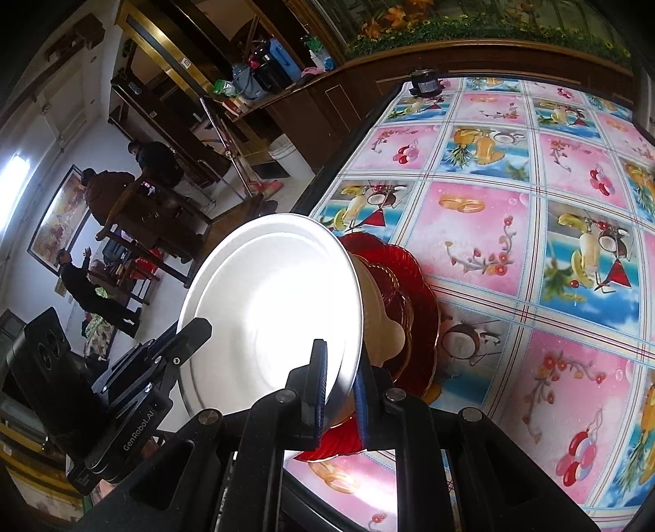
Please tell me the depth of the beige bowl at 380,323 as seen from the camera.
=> I'd estimate 13.4 cm.
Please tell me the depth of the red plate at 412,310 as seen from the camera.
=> I'd estimate 19.1 cm.
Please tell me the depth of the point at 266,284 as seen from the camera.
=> I'd estimate 17.7 cm.
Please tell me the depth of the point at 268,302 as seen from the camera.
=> I'd estimate 17.8 cm.
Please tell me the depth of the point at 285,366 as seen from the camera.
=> I'd estimate 16.2 cm.
